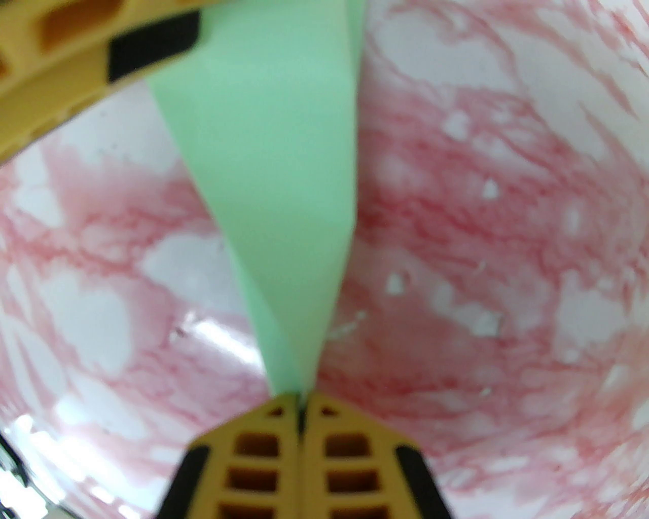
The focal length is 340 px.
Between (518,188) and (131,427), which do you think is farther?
(131,427)

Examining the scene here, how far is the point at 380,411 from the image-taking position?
0.299ft

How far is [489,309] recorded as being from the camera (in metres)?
0.083

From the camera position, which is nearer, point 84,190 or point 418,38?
point 418,38

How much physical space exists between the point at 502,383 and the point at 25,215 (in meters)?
0.200

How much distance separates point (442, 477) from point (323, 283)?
0.276ft

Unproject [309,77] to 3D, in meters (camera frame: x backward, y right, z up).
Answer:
(-0.082, 0.001, 0.045)

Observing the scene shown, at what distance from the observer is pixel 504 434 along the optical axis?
0.277 feet

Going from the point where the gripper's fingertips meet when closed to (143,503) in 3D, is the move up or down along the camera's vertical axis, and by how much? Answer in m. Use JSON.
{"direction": "down", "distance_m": 0.087}

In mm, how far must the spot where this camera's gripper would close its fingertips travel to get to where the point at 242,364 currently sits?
27

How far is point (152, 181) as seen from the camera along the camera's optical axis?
97 mm

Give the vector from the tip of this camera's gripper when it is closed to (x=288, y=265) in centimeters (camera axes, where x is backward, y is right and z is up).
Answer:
(-0.2, -0.7, 4.4)

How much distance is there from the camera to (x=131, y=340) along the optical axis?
105 mm

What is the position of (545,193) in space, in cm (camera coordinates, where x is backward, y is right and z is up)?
(-7.6, 6.7, 1.5)

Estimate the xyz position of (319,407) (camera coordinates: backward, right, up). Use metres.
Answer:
(-0.079, 0.003, -0.041)

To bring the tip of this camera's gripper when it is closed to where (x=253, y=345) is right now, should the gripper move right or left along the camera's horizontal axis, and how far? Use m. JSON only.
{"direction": "left", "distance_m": 0.018}

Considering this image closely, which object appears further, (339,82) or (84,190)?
(84,190)

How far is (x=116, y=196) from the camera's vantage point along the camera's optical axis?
100 millimetres

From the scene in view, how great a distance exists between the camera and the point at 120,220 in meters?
0.100

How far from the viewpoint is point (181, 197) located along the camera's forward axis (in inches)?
3.75

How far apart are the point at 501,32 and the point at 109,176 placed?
0.136 meters

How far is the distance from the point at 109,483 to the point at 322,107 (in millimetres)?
207

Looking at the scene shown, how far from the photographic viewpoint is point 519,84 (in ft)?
0.243

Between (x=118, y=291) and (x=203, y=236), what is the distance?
41mm

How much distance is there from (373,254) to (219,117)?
0.057 meters
